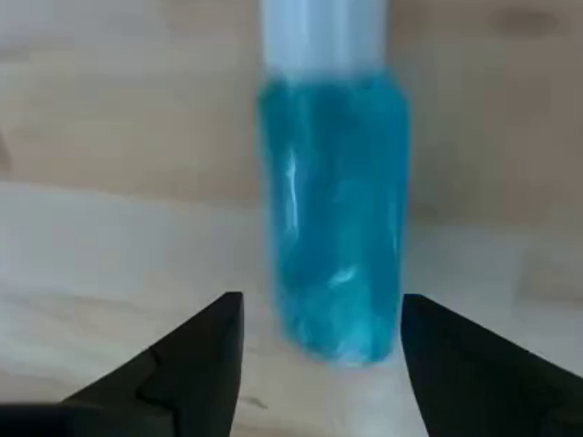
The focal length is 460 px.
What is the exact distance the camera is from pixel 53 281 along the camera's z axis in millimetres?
166

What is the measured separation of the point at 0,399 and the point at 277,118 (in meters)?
0.221

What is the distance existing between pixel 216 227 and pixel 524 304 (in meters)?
0.085

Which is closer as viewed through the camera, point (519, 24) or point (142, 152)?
point (519, 24)

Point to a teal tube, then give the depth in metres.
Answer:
(332, 209), 0.099 metres

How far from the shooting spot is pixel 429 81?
99mm

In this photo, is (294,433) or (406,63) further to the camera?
(294,433)

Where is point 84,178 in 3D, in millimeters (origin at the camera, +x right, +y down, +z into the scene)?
(-63, -12, 138)

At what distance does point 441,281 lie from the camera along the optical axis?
122 millimetres

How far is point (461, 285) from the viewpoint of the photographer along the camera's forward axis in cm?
12.1

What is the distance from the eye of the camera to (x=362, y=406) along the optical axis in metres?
0.153

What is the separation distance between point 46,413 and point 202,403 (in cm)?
3.8

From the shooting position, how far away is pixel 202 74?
112 millimetres

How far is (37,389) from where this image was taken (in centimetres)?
20.8

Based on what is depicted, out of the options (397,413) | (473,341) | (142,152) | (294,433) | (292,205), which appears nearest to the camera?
(473,341)

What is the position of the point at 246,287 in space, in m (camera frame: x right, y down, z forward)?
(-0.014, 0.021, 0.142)

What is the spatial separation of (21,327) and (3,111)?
9.7 cm

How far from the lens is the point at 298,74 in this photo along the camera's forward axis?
0.312 ft
